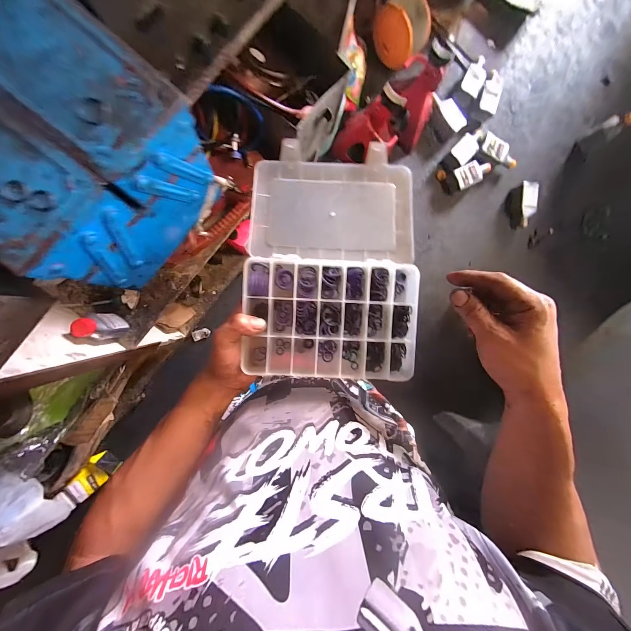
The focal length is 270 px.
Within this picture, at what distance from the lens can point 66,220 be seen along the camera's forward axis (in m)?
0.183

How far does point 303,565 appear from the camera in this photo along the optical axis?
16.6cm

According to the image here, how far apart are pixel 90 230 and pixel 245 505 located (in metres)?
0.232

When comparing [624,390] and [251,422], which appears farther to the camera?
[624,390]

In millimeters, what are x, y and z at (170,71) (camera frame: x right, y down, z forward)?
(-157, -265, 298)

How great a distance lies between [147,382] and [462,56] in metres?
2.067

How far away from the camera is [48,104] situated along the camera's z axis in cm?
17.9

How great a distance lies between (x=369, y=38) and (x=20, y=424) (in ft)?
5.914

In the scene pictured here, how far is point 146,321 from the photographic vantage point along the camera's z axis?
0.781 meters

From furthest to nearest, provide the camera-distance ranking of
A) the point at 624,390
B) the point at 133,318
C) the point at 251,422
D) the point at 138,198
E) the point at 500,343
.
the point at 624,390 → the point at 133,318 → the point at 251,422 → the point at 500,343 → the point at 138,198

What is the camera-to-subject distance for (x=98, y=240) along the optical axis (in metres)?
0.215

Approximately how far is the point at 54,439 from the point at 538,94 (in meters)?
2.311

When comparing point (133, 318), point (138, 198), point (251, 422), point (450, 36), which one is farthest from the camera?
point (450, 36)

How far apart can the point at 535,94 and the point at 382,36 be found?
80.3 centimetres

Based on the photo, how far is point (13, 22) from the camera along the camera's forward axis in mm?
175

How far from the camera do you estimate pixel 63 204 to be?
0.589 ft

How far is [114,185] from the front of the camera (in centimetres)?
19.6

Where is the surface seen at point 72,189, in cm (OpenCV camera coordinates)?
(-16.2, -8.4, 18.2)

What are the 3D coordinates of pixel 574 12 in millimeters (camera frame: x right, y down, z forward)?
(1233, -1444, 1306)

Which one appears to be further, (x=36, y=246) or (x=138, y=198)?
(x=138, y=198)

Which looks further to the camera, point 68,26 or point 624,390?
point 624,390

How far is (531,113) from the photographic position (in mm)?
1342

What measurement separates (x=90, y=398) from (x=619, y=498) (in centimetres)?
180.7
